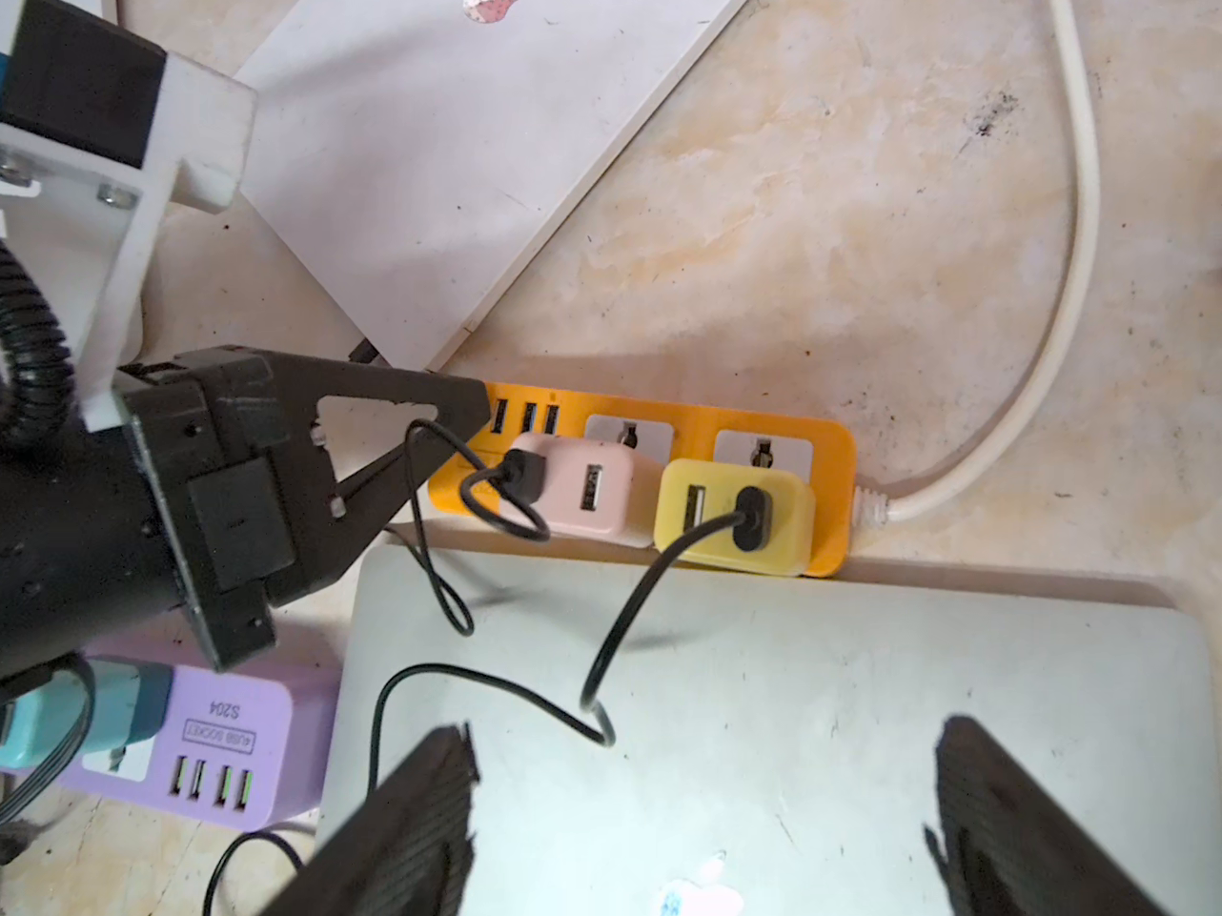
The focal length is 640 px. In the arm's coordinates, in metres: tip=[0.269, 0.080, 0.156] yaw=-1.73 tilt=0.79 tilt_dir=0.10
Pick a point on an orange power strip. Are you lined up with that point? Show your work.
Orange power strip: at (828, 444)
Going straight down, the gripper lands at: (791, 695)
Gap right in the image ≈ 0.016 m
Gap up in the image ≈ 0.076 m
Image right, in the arm's axes = (cos(yaw), sin(yaw)) = (cos(-1.73), sin(-1.73)) = (-0.159, -0.987)
Image up, in the arm's axes = (-sin(yaw), cos(yaw)) = (0.987, -0.159)
Move = gap right × image right + gap up × image up = 0.016 × (-0.159, -0.987) + 0.076 × (0.987, -0.159) = (0.072, -0.028) m
Goal = tip + move = (0.269, 0.080) + (0.072, -0.028) = (0.341, 0.052) m
Length of the move = √(0.072² + (-0.028)²) = 0.077 m
Lined up (within 0.02 m)? 0.077 ≥ 0.02, so no
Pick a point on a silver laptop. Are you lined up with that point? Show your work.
Silver laptop: at (1009, 692)
Going straight down, the gripper lands at: (791, 695)
Gap right in the image ≈ 0.067 m
Gap up in the image ≈ 0.003 m
Image right, in the arm's axes = (cos(yaw), sin(yaw)) = (cos(-1.73), sin(-1.73)) = (-0.159, -0.987)
Image up, in the arm's axes = (-sin(yaw), cos(yaw)) = (0.987, -0.159)
Move = gap right × image right + gap up × image up = 0.067 × (-0.159, -0.987) + 0.003 × (0.987, -0.159) = (-0.008, -0.067) m
Goal = tip + move = (0.269, 0.080) + (-0.008, -0.067) = (0.261, 0.013) m
Length of the move = √((-0.008)² + (-0.067)²) = 0.067 m
Lined up (within 0.02 m)? 0.067 ≥ 0.02, so no
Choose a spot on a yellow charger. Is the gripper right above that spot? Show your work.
Yellow charger: at (722, 499)
Going straight down, the gripper lands at: (791, 695)
Gap right in the image ≈ -0.010 m
Gap up in the image ≈ 0.051 m
Image right, in the arm's axes = (cos(yaw), sin(yaw)) = (cos(-1.73), sin(-1.73)) = (-0.159, -0.987)
Image up, in the arm's axes = (-sin(yaw), cos(yaw)) = (0.987, -0.159)
Move = gap right × image right + gap up × image up = -0.010 × (-0.159, -0.987) + 0.051 × (0.987, -0.159) = (0.052, 0.002) m
Goal = tip + move = (0.269, 0.080) + (0.052, 0.002) = (0.321, 0.082) m
Length of the move = √(0.052² + 0.002²) = 0.052 m
Lined up (within 0.02 m)? 0.052 ≥ 0.02, so no
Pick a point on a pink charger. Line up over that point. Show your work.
Pink charger: at (580, 487)
Going straight down, the gripper lands at: (791, 695)
Gap right in the image ≈ -0.051 m
Gap up in the image ≈ 0.056 m
Image right, in the arm's axes = (cos(yaw), sin(yaw)) = (cos(-1.73), sin(-1.73)) = (-0.159, -0.987)
Image up, in the arm's axes = (-sin(yaw), cos(yaw)) = (0.987, -0.159)
Move = gap right × image right + gap up × image up = -0.051 × (-0.159, -0.987) + 0.056 × (0.987, -0.159) = (0.063, 0.041) m
Goal = tip + move = (0.269, 0.080) + (0.063, 0.041) = (0.332, 0.121) m
Length of the move = √(0.063² + 0.041²) = 0.075 m
Lined up before moving (within 0.02 m)? 0.075 ≥ 0.02, so no
